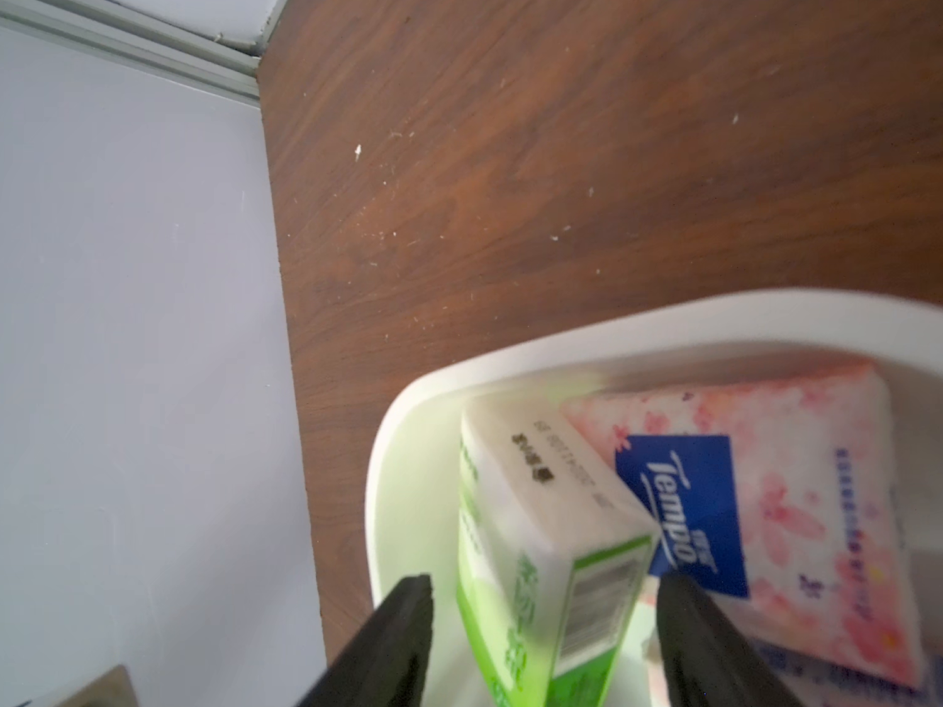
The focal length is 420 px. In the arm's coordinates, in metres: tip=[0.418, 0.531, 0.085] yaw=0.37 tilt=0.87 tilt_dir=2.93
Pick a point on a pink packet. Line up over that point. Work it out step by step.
Pink packet: at (760, 472)
Going straight down, the gripper lands at: (545, 605)
Gap right in the image ≈ 0.037 m
Gap up in the image ≈ 0.033 m
Image right, in the arm's axes = (cos(yaw), sin(yaw)) = (cos(0.37), sin(0.37)) = (0.932, 0.362)
Image up, in the arm's axes = (-sin(yaw), cos(yaw)) = (-0.362, 0.932)
Move = gap right × image right + gap up × image up = 0.037 × (0.932, 0.362) + 0.033 × (-0.362, 0.932) = (0.023, 0.044) m
Target = tip + move = (0.418, 0.531) + (0.023, 0.044) = (0.441, 0.575) m
Distance to move = √(0.023² + 0.044²) = 0.050 m
Lined up already (within 0.02 m)? 0.050 ≥ 0.02, so no
